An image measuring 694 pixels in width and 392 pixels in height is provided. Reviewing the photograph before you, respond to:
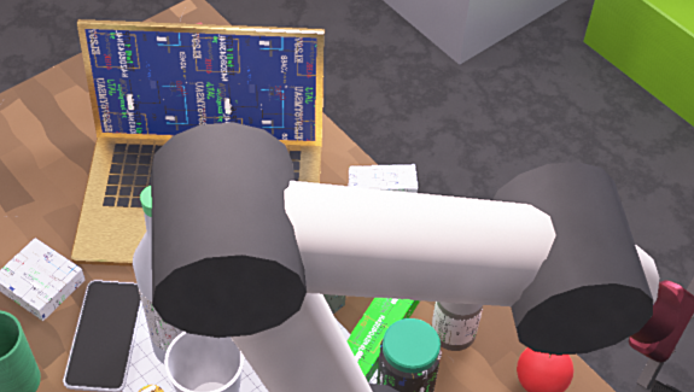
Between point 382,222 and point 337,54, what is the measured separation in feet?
6.28

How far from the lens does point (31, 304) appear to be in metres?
1.36

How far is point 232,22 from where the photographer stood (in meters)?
2.70

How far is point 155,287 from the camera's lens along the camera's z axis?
2.335 ft

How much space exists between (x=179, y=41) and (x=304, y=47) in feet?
0.54

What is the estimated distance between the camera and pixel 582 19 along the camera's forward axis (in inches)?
107.77

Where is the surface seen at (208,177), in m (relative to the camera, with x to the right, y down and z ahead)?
(-0.093, -0.012, 0.728)

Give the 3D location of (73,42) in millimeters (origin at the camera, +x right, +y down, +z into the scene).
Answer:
(-666, -372, 2644)

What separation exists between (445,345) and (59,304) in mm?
495

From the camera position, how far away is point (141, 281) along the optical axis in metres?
1.20

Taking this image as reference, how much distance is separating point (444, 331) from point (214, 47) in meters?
0.48

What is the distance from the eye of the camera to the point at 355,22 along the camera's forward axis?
106.76 inches

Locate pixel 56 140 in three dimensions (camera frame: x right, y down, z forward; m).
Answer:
(-0.417, -0.080, 1.555)

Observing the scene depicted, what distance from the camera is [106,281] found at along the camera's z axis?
1402mm

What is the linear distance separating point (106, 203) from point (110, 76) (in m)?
0.17

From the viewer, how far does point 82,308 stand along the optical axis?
54.20 inches

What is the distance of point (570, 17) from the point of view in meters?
2.74
